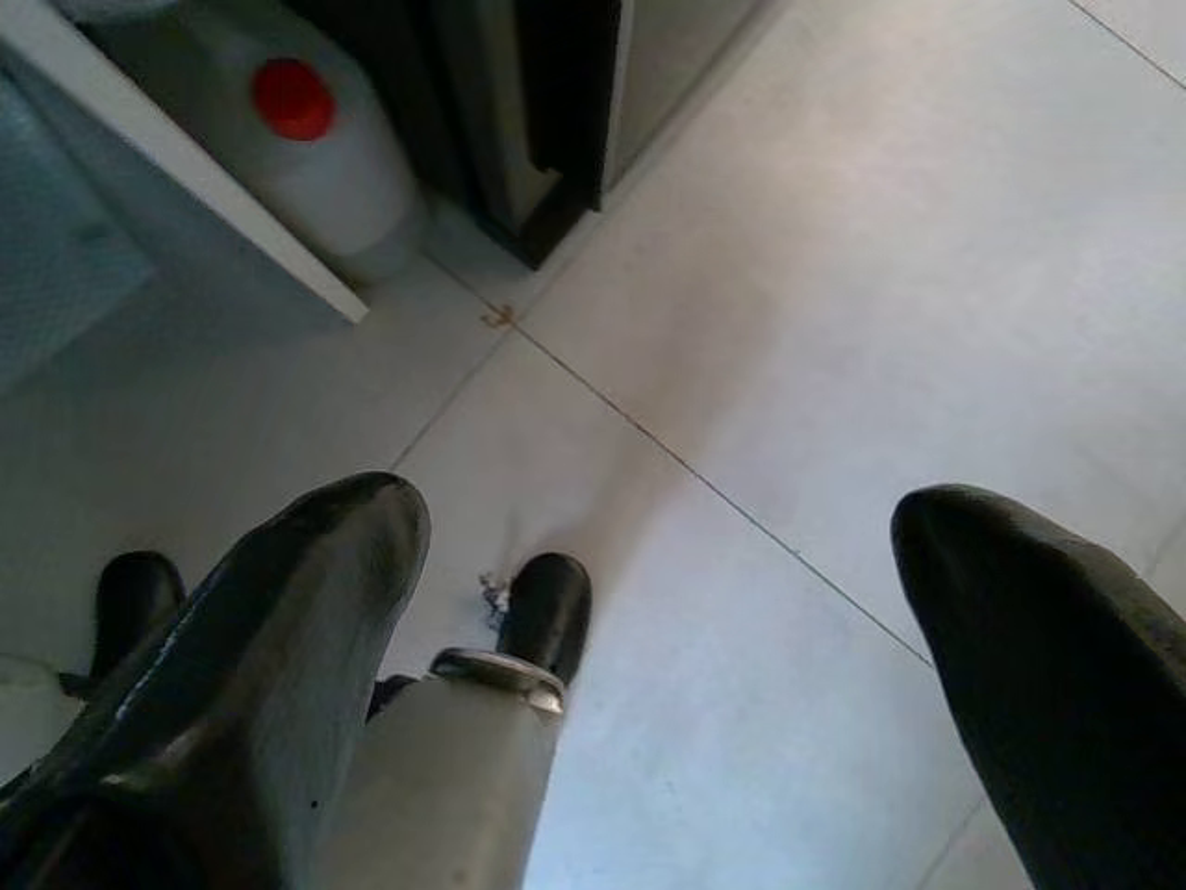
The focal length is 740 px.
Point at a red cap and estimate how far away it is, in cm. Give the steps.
Pixel: (304, 128)
Endpoints: (267, 123), (320, 76)
Apparent size = √((320 − 267)² + (123 − 76)²) = 71 px
True size ≈ 4.2 cm
Distance = focal length × true size ÷ apparent size = 740 × 4.2 ÷ 71 = 43.8 cm
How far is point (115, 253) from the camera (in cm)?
64.6
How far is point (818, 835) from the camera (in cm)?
63.9
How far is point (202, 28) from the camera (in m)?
0.43
